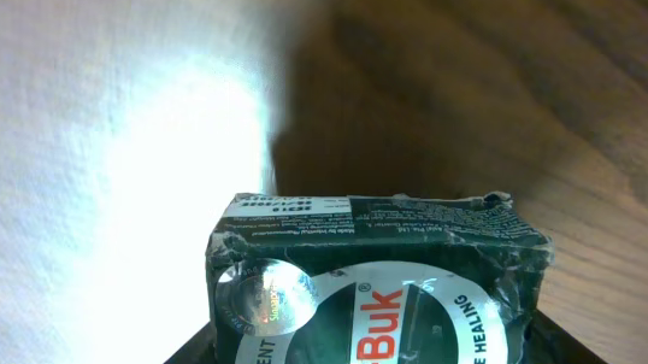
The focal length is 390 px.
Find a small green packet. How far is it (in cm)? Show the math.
Position in the image: (375, 289)
Opposite edges: (210, 301), (535, 301)
Span in the image = 535 - 210 = 325 px
Physical span: about 5.3 cm
Distance = focal length * physical span / span in the image = 390 * 5.3 / 325 = 6.4 cm
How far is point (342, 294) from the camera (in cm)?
6.2
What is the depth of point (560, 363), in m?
0.06
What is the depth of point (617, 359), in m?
0.14
